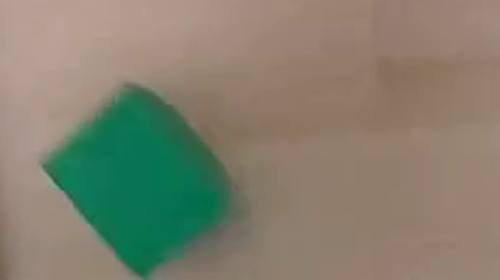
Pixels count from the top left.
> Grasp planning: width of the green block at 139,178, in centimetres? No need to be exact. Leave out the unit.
4
